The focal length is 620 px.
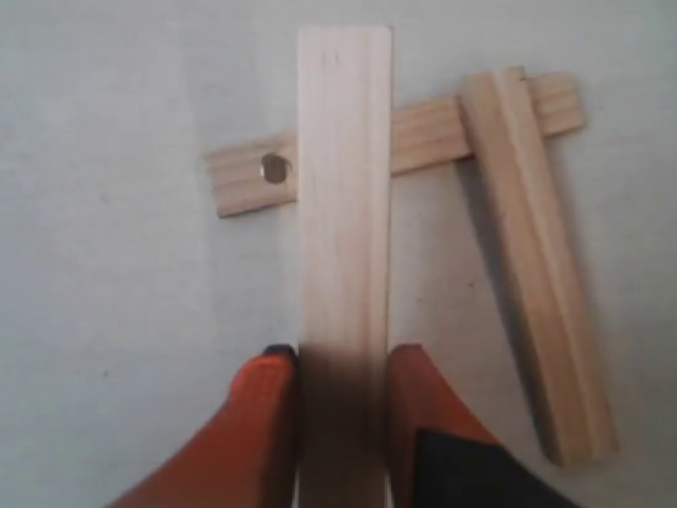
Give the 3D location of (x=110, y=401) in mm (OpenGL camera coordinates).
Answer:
(-54, -35, -152)

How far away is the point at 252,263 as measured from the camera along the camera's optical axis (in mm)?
162

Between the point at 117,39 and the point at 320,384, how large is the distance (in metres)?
0.112

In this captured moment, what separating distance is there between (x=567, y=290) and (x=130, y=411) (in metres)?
0.120

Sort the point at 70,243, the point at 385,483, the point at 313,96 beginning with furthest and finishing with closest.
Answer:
the point at 70,243, the point at 313,96, the point at 385,483

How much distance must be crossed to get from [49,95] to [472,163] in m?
0.116

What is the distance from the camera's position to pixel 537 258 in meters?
0.177

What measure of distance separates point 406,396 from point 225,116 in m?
0.100

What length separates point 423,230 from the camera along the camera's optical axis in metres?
0.177

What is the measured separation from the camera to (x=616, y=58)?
0.198 meters

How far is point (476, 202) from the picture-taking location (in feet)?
0.598

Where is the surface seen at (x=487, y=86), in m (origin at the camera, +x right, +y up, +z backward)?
(0.043, 0.048, -0.178)

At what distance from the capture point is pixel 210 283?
0.523 feet

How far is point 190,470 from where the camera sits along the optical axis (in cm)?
7.1

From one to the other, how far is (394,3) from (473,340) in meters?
0.101

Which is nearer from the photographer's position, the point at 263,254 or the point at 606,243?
the point at 263,254

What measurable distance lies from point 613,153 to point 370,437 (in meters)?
0.147

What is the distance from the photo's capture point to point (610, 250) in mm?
190

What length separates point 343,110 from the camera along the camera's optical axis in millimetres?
97

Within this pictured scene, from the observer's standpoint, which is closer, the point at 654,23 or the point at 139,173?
the point at 139,173

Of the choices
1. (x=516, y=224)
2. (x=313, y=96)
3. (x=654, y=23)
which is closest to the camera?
(x=313, y=96)

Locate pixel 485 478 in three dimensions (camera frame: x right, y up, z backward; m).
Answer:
(0.017, -0.026, -0.075)

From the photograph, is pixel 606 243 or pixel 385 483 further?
pixel 606 243
